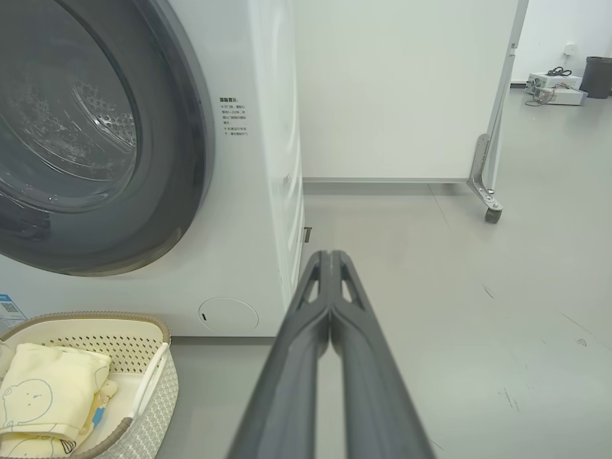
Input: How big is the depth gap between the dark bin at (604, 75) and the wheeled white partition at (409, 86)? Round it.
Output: about 1.31m
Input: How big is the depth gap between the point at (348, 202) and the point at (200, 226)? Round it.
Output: about 0.66m
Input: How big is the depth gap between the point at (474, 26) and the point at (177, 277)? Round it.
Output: about 0.32m
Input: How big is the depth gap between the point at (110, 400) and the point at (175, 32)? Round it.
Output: about 0.17m
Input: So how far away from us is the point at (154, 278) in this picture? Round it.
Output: about 0.54m
